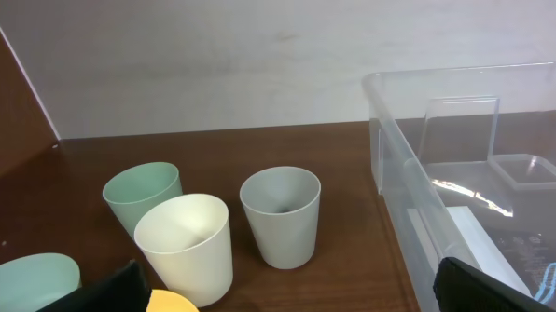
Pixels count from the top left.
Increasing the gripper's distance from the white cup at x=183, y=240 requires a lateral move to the right.
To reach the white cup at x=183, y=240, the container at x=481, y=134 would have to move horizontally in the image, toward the left.
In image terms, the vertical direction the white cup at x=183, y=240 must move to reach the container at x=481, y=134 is up.
